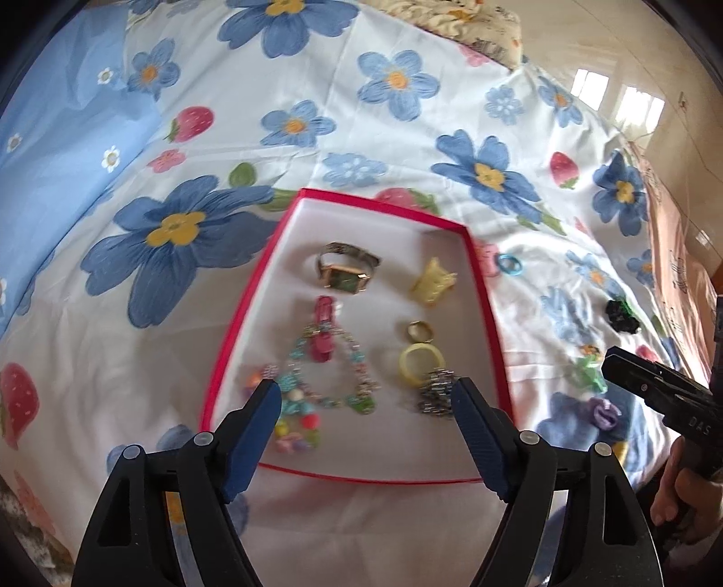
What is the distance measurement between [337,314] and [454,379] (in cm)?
11.1

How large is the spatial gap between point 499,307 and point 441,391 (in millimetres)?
155

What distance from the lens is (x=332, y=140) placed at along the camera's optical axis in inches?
18.34

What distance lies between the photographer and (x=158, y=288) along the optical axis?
0.778 ft

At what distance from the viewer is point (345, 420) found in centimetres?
18.3

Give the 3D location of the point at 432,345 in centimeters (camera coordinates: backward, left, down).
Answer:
(-23.9, -5.8, 3.2)

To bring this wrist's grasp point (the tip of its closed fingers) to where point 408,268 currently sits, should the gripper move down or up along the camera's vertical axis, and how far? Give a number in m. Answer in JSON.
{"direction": "up", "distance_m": 0.078}

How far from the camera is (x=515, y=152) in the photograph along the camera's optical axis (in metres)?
0.544

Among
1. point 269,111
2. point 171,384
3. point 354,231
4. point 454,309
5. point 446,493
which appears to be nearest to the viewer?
point 446,493

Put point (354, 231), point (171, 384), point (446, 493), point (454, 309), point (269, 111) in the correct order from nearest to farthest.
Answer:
1. point (446, 493)
2. point (171, 384)
3. point (454, 309)
4. point (354, 231)
5. point (269, 111)

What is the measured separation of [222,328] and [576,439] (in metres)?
0.336

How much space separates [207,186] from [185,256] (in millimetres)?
168

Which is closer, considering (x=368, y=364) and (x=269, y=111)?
(x=368, y=364)

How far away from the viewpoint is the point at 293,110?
1.442 ft

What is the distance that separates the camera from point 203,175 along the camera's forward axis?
1.222 feet

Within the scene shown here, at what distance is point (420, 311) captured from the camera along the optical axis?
261 mm

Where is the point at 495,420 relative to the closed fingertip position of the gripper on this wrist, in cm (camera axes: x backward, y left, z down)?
(5.2, -4.2, 0.1)

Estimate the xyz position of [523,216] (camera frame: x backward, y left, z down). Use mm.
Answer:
(-488, -326, -192)

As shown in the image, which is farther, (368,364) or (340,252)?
(340,252)

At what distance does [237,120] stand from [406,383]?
57.5 cm

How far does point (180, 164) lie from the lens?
0.375m

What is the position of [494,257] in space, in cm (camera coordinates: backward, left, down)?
(-36.5, -18.3, -7.5)

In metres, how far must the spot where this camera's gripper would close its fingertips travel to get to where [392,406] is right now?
0.079

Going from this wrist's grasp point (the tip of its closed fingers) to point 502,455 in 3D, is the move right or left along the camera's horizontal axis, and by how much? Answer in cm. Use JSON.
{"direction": "right", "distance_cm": 3.9}

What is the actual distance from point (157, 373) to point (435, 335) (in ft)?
0.819

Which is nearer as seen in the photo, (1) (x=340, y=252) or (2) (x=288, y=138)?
(1) (x=340, y=252)

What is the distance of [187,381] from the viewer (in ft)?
0.595
